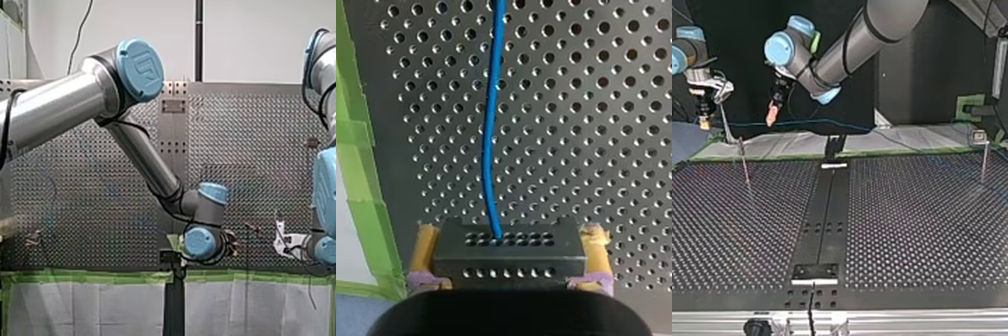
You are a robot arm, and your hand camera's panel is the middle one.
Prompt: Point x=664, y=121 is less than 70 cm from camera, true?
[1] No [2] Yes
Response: [2] Yes

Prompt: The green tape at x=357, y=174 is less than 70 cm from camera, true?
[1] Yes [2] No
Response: [1] Yes

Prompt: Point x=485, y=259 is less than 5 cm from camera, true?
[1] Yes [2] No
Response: [2] No

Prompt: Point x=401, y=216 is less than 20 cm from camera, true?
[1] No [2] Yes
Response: [1] No

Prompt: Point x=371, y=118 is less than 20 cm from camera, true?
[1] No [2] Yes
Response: [1] No

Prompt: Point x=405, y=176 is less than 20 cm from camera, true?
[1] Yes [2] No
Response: [2] No

